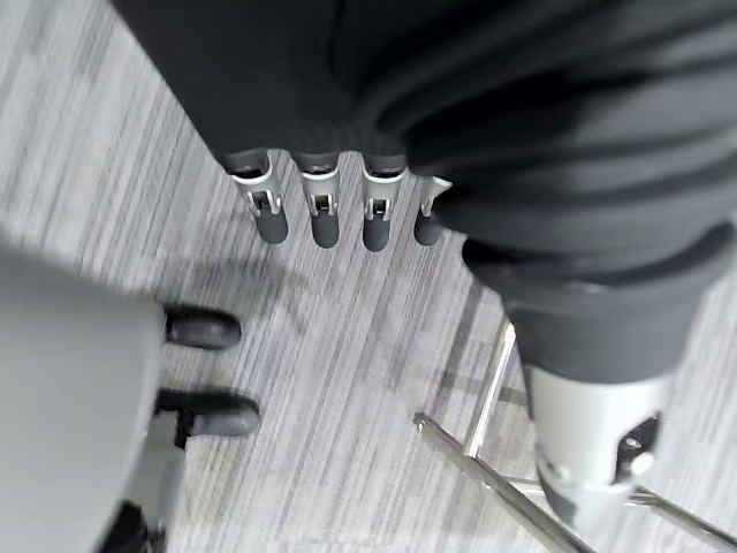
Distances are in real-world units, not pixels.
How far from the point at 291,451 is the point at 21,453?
1.815 feet

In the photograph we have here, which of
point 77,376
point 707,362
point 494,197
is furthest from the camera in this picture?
point 707,362

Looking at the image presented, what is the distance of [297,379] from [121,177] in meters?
0.390

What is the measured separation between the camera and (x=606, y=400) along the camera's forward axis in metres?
0.107

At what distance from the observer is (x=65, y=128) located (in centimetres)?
47.3

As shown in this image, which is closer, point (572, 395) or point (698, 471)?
point (572, 395)

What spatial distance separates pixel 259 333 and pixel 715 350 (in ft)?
3.634

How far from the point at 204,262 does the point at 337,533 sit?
55.1cm

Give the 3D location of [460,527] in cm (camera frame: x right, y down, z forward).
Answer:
(17.6, 48.7, 77.2)

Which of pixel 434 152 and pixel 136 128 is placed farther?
pixel 136 128

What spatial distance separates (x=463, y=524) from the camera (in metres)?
0.774

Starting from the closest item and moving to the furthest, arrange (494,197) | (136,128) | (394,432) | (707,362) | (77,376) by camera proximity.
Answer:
1. (494,197)
2. (77,376)
3. (136,128)
4. (394,432)
5. (707,362)

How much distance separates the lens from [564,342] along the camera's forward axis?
0.076 meters

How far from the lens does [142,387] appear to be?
161 mm

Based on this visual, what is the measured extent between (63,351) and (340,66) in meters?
0.139

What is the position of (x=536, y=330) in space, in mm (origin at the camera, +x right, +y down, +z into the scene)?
(35, 7, 79)

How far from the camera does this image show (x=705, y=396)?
37.30 inches

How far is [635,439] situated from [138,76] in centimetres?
64.6

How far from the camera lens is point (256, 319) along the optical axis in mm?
578

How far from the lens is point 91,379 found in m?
0.138

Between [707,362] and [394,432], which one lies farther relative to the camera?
[707,362]

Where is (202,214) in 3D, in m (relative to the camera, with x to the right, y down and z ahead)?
(-0.257, -0.122, 0.533)

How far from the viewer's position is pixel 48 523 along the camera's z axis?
0.130 m
